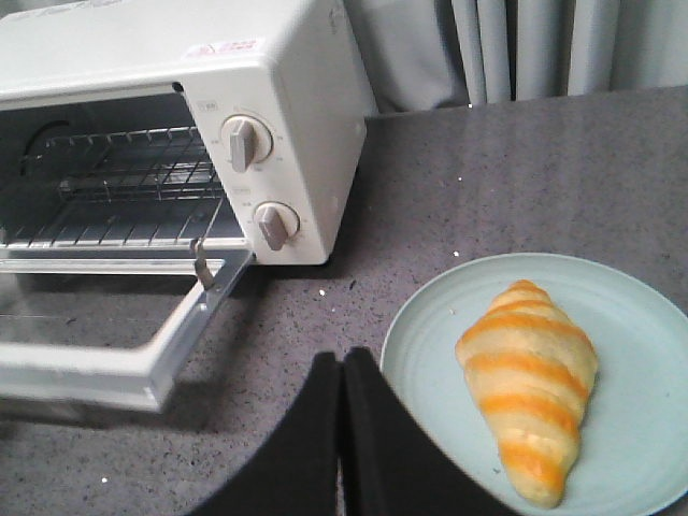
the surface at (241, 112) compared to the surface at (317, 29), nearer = the surface at (241, 112)
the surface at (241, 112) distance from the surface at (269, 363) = 18.9 centimetres
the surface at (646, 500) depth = 27.3 centimetres
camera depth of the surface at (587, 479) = 30.0 centimetres
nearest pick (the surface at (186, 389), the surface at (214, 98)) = the surface at (214, 98)
